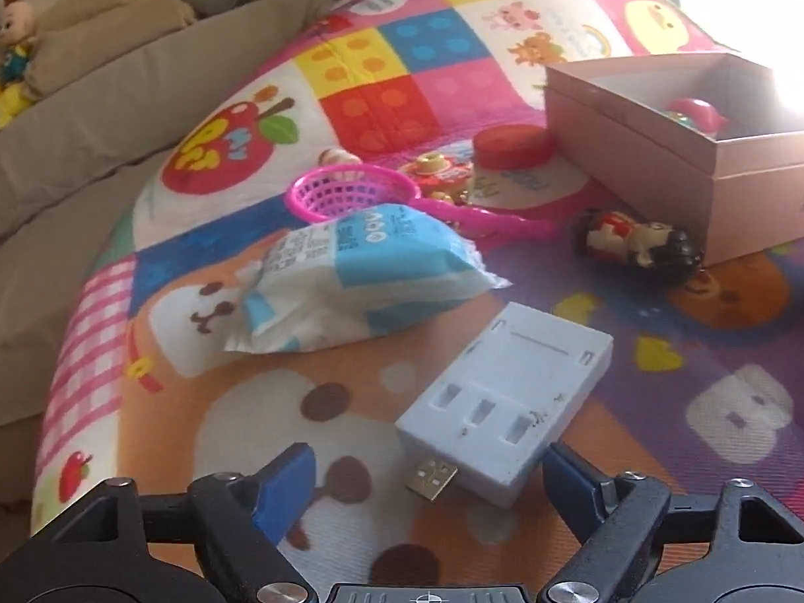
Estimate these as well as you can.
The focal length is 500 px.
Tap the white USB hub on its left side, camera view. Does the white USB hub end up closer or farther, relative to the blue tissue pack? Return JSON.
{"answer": "farther"}
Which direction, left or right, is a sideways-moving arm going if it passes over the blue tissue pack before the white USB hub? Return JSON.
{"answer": "right"}
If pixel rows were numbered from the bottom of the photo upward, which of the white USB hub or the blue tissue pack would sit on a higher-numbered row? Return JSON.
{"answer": "the blue tissue pack"}
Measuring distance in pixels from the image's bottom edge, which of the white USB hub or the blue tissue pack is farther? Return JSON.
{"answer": "the blue tissue pack"}
